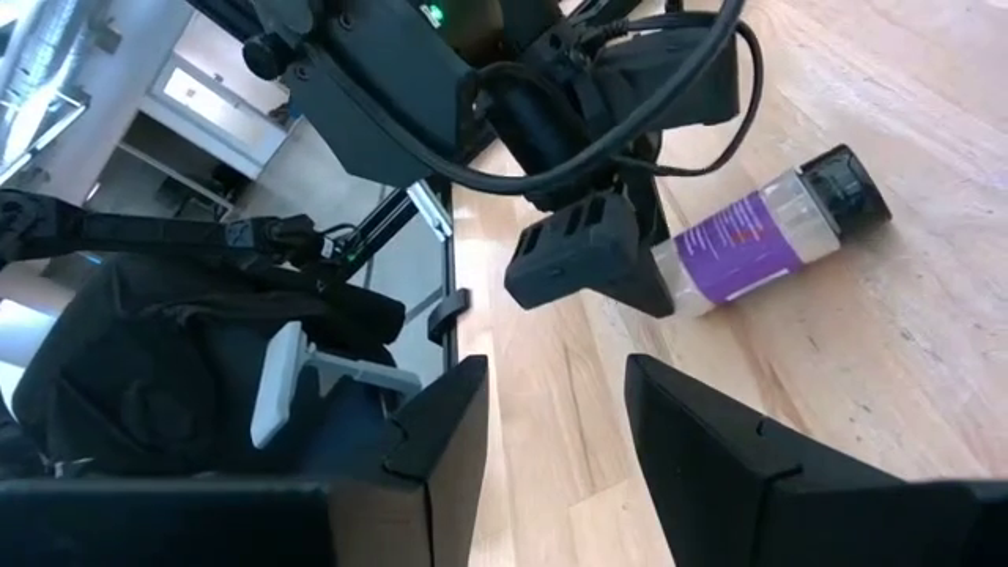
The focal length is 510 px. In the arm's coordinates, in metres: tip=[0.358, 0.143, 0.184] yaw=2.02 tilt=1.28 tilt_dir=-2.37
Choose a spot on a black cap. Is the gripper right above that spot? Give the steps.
Black cap: at (852, 180)
Spot straight below the gripper: (868, 559)
Error right in the picture ≈ 0.073 m (measured in the arm's xy plane; from this camera angle, the point appears left of the landing spot)
Error up in the picture ≈ 0.136 m
Picture right, in the arm's axes = (cos(yaw), sin(yaw)) = (cos(2.02), sin(2.02)) = (-0.434, 0.901)
Picture up, in the arm's axes = (-sin(yaw), cos(yaw)) = (-0.901, -0.434)
Move = error right * picture right + error up * picture up = 0.073 * (-0.434, 0.901) + 0.136 * (-0.901, -0.434) = (-0.154, 0.007) m
New position = tip + move = (0.358, 0.143) + (-0.154, 0.007) = (0.204, 0.150) m
Distance to move = sqrt((-0.154)^2 + 0.007^2) = 0.154 m
Lined up (within 0.02 m)? 0.154 >= 0.02, so no
